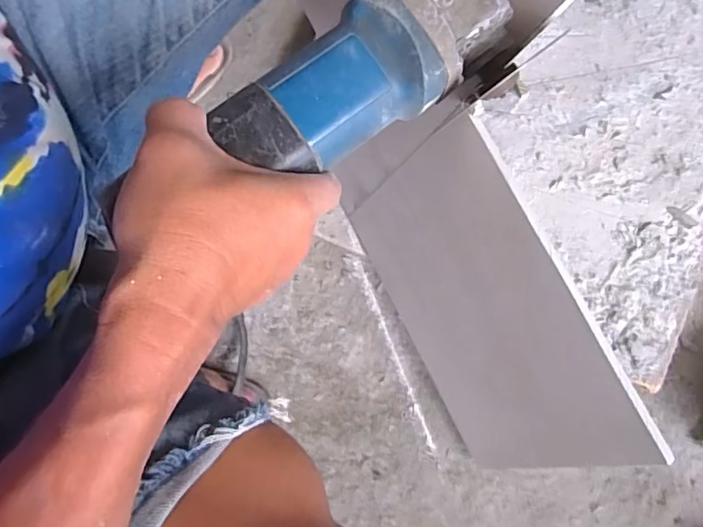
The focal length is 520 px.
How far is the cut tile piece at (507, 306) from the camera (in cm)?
45.9
